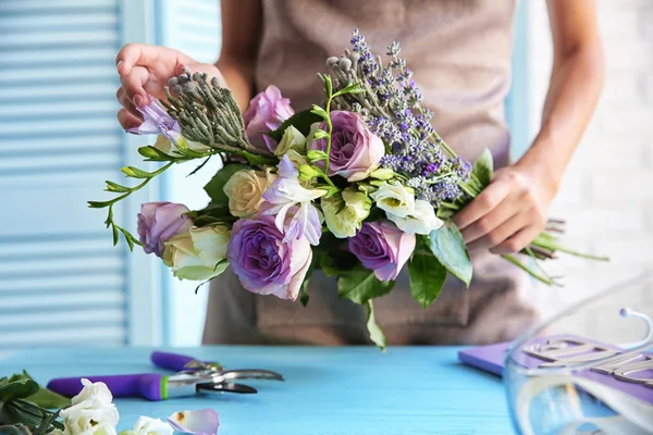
Which would be longer on a tape measure, the purple handled shears or the bouquet? Answer: the bouquet
the purple rose at (268,258) broader than 39 mm
Return a boolean. Answer: True
Hey, how wide's the bouquet? Answer: Just about 245 mm.
